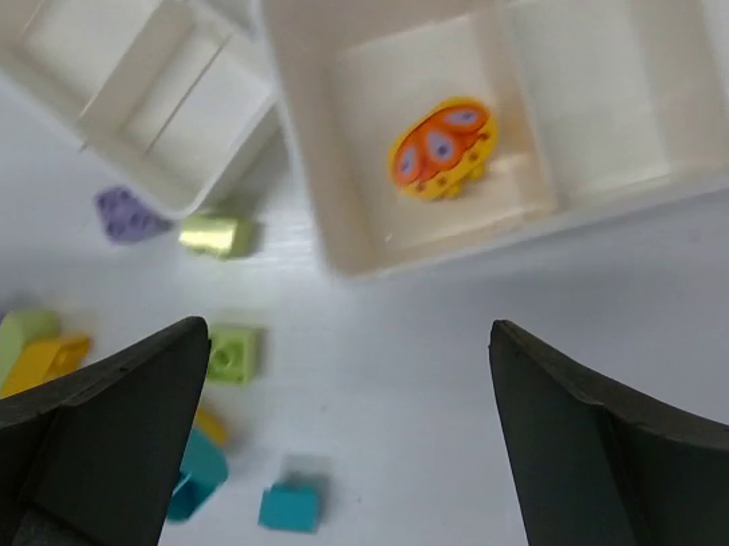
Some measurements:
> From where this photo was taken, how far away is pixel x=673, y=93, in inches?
I'd say 11.0 inches.
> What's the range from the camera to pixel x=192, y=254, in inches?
Roughly 12.9 inches from the viewpoint.
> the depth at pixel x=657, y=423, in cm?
It's 7.6 centimetres away.
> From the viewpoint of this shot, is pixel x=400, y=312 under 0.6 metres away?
Yes
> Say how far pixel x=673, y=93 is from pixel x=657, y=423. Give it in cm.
Straight line: 26.6 centimetres.
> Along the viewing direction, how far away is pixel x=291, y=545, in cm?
I'd say 33.6 centimetres.
